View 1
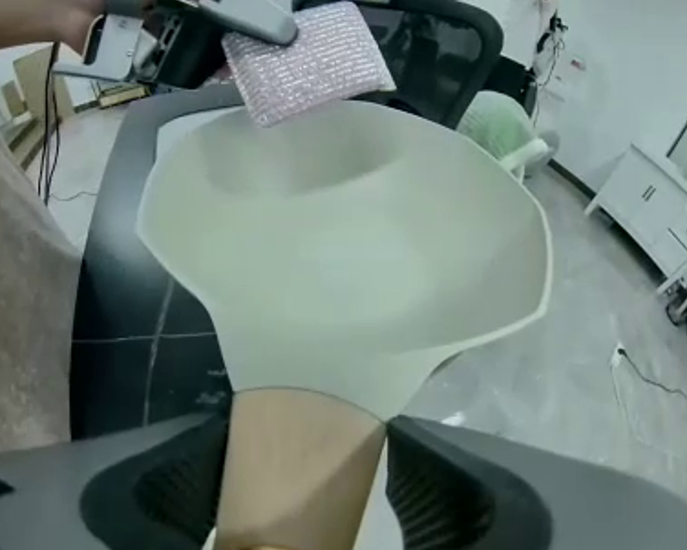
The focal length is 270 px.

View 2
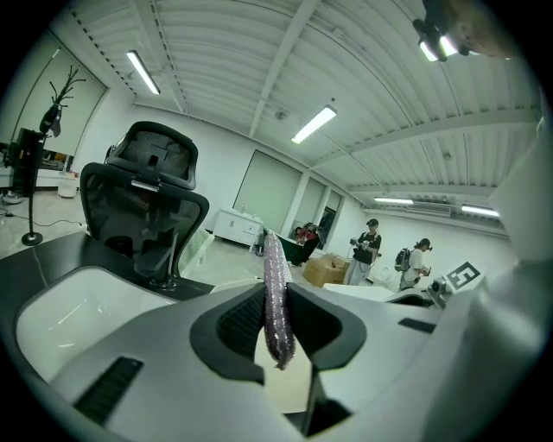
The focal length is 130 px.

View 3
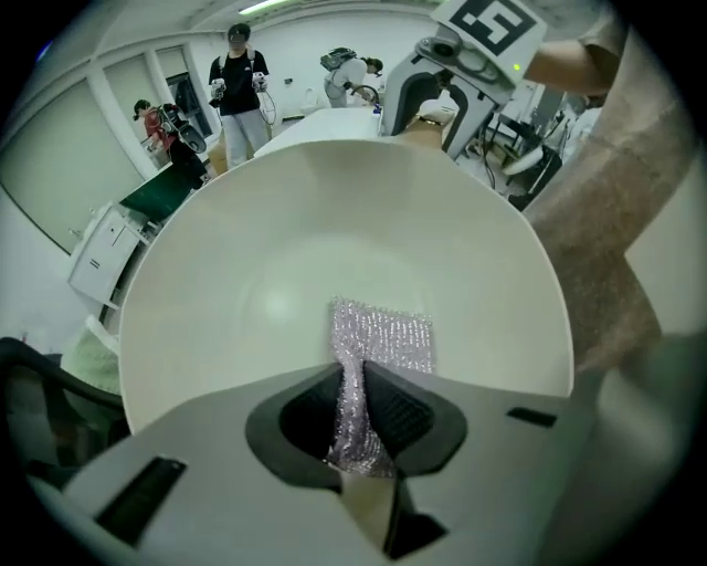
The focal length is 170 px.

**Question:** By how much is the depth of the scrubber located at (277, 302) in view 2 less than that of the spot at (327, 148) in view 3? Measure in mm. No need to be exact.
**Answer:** 51 mm

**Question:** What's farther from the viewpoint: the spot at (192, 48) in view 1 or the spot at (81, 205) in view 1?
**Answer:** the spot at (81, 205) in view 1

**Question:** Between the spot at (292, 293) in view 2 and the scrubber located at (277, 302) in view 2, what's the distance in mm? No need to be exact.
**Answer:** 15 mm

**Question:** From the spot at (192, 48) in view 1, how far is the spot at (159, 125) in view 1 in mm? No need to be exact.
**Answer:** 383 mm

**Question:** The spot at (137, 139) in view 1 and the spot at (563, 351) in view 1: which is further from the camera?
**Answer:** the spot at (563, 351) in view 1

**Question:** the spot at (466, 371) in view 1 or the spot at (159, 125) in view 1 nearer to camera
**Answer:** the spot at (159, 125) in view 1

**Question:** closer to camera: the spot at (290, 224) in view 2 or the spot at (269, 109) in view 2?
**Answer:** the spot at (269, 109) in view 2

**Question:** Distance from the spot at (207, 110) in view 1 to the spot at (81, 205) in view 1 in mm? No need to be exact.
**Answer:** 1694 mm

